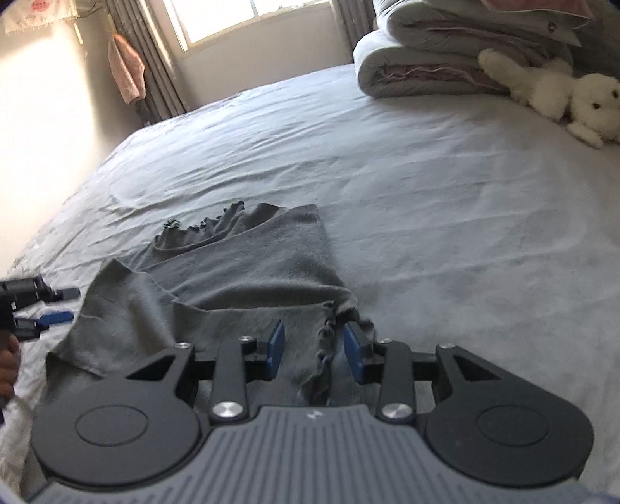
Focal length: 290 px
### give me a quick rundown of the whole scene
A black gripper with blue-tipped fingers is over a dark grey piece of fabric lying on a bed with a pale sheet. Folded bedding and a white fluffy toy sit toward the back right, with a window and curtains behind. Part of another similar gripper, with a hand on it, shows at the left edge.

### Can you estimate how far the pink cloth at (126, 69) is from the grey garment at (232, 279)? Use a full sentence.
The direct distance between the grey garment at (232, 279) and the pink cloth at (126, 69) works out to 250.6 centimetres.

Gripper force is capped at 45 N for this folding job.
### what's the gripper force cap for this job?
45 N

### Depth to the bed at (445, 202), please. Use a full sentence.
Seen from the camera, the bed at (445, 202) lies at a depth of 26.4 centimetres.

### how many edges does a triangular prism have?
A triangular prism has nine edges.

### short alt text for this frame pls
Gripper over dark grey fabric on a bed

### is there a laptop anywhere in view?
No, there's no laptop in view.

